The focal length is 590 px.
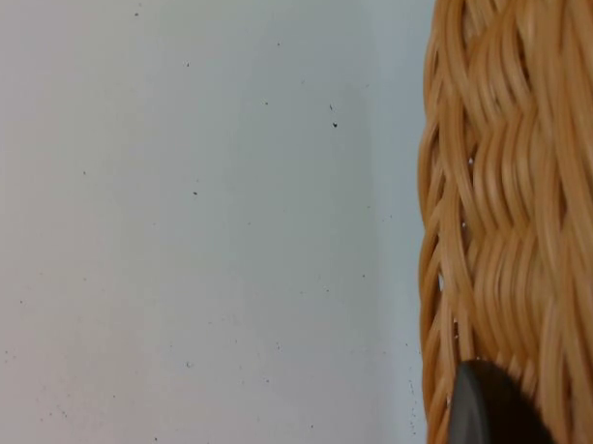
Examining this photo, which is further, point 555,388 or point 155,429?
point 155,429

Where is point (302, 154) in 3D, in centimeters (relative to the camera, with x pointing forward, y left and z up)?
(32.5, -0.3, 3.7)

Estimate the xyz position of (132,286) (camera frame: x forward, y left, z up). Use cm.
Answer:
(27.0, 7.5, -2.9)

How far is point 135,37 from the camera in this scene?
0.290 m

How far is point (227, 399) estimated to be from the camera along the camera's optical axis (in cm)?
28.4

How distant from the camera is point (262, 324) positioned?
298 millimetres

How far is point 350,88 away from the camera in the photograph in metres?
0.349

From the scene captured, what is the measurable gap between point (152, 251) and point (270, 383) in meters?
0.088

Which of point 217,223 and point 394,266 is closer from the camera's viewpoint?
point 217,223

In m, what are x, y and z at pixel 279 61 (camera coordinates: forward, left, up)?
(0.327, 0.009, 0.088)

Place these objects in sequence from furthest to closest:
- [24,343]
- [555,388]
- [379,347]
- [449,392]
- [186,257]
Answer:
1. [379,347]
2. [186,257]
3. [24,343]
4. [449,392]
5. [555,388]

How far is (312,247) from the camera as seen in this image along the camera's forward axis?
0.320 meters

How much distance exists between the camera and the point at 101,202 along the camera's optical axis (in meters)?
0.270

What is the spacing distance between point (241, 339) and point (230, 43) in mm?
153

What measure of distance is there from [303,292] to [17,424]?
143mm

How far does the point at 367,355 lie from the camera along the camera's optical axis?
32.6 cm

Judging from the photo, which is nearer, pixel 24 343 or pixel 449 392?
pixel 449 392

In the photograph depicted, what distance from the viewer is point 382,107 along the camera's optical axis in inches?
14.12

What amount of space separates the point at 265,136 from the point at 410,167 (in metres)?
0.098

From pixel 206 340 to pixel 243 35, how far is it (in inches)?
6.33

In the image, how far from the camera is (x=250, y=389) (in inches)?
11.40

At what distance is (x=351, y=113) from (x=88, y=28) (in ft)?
0.482

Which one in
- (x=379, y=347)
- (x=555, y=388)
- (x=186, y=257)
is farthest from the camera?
(x=379, y=347)
